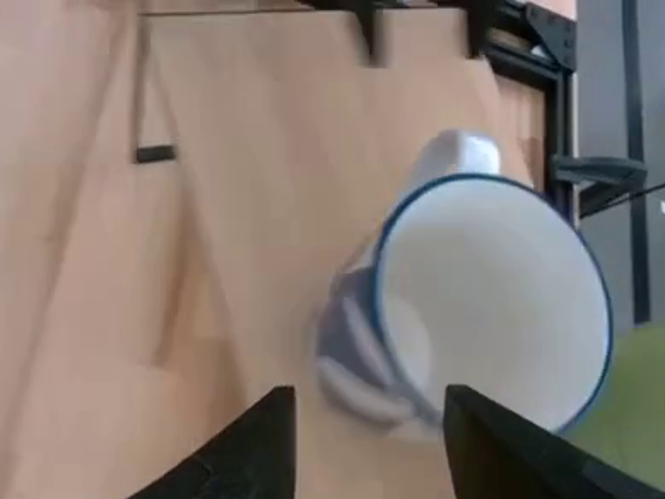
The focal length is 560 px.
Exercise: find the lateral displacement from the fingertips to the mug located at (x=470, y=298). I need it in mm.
right by 40mm
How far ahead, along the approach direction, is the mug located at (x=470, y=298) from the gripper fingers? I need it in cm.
~8.7cm
